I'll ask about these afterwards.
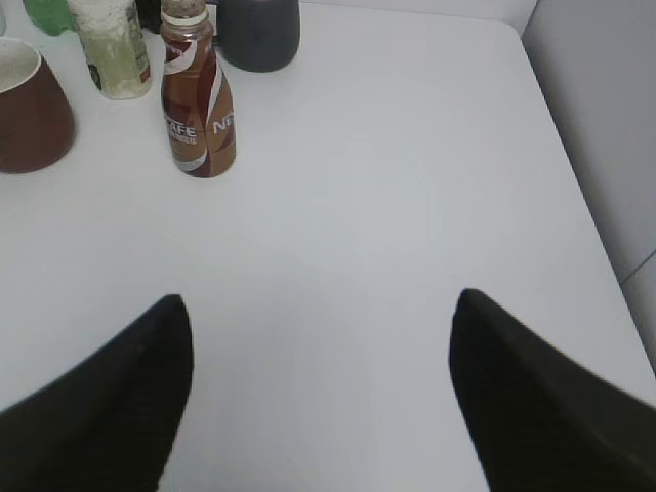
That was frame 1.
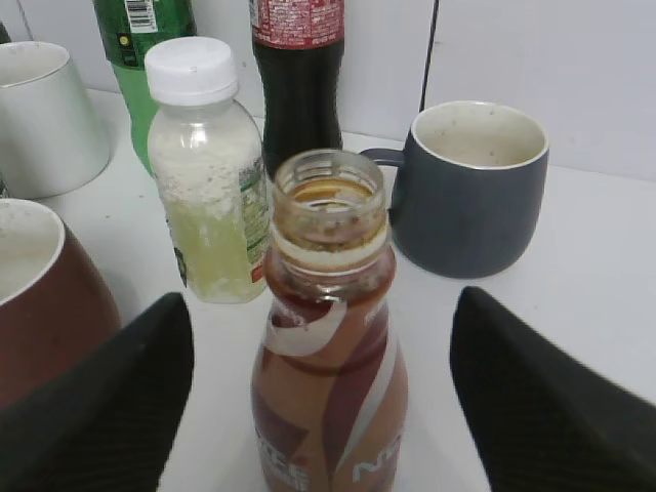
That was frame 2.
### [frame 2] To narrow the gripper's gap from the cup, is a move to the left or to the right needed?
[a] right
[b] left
a

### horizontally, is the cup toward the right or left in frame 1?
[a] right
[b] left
b

